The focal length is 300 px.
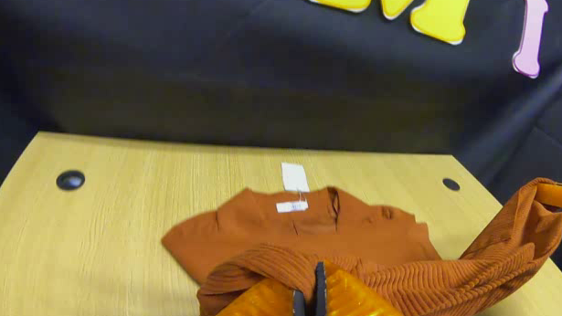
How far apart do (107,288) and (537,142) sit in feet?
3.78

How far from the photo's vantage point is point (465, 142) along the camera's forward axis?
67.1 cm

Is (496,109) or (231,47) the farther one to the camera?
(496,109)

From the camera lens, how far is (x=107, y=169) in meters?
0.45

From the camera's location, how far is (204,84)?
458mm

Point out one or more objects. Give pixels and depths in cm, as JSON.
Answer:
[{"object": "rust-orange knit sweater", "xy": [300, 236], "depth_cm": 41.7}, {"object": "wooden table", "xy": [81, 258], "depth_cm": 30.1}]

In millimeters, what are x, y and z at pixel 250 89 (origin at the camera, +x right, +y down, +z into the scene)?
(-53, -131, 480)

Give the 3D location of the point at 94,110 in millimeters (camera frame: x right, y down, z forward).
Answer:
(-343, -90, 449)

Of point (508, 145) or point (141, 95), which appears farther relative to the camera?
point (508, 145)

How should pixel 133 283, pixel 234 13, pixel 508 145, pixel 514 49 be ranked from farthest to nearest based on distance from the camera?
pixel 508 145
pixel 514 49
pixel 234 13
pixel 133 283

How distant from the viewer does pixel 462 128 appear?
25.09 inches

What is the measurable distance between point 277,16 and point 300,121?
22.9cm

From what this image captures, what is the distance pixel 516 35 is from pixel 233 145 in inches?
29.28

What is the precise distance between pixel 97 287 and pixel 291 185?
1.234ft

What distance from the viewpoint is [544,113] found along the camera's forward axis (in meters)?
0.64

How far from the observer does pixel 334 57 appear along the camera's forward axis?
1.519 ft

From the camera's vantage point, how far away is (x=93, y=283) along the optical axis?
27.9 cm

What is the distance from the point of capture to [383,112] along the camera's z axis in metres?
0.57
